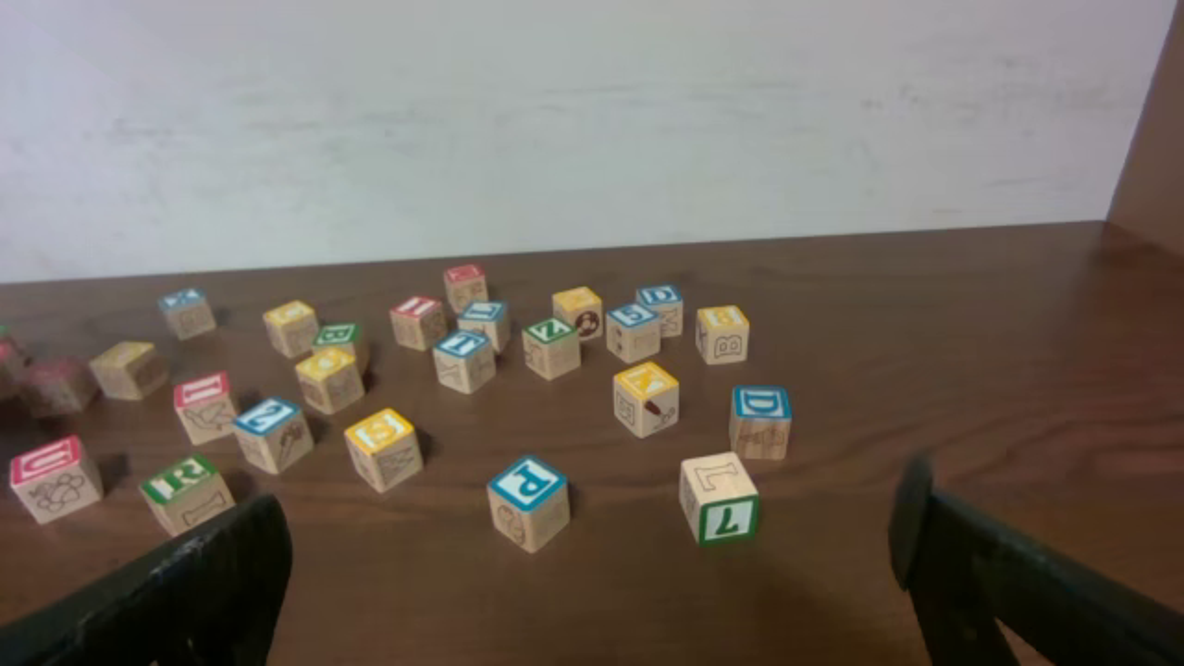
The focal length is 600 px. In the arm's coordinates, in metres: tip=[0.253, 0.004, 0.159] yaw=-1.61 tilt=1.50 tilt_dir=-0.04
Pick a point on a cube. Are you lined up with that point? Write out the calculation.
Cube: at (716, 491)
Where the gripper would land if lowered vertically: below the image
Gap right in the image ~ 0.052 m
Gap up in the image ~ 0.151 m
Image right, in the arm's axes = (cos(yaw), sin(yaw)) = (cos(-1.61), sin(-1.61)) = (-0.039, -0.999)
Image up, in the arm's axes = (-sin(yaw), cos(yaw)) = (0.999, -0.039)
Move = gap right * image right + gap up * image up = 0.052 * (-0.039, -0.999) + 0.151 * (0.999, -0.039) = (0.149, -0.058) m
Target = tip + move = (0.253, 0.004) + (0.149, -0.058) = (0.402, -0.054) m
Length of the move = sqrt(0.149**2 + (-0.058)**2) = 0.160 m
Lined up (within 0.02 m)? 0.160 >= 0.02, so no
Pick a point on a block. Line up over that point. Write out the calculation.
Block: at (528, 489)
Where the gripper would land if lowered vertically: below the image
Gap right in the image ~ -0.039 m
Gap up in the image ~ 0.156 m
Image right, in the arm's axes = (cos(yaw), sin(yaw)) = (cos(-1.61), sin(-1.61)) = (-0.039, -0.999)
Image up, in the arm's axes = (-sin(yaw), cos(yaw)) = (0.999, -0.039)
Move = gap right * image right + gap up * image up = -0.039 * (-0.039, -0.999) + 0.156 * (0.999, -0.039) = (0.157, 0.033) m
Target = tip + move = (0.253, 0.004) + (0.157, 0.033) = (0.410, 0.037) m
Length of the move = sqrt(0.157**2 + 0.033**2) = 0.160 m
Already lined up (within 0.02 m)? 0.160 >= 0.02, so no
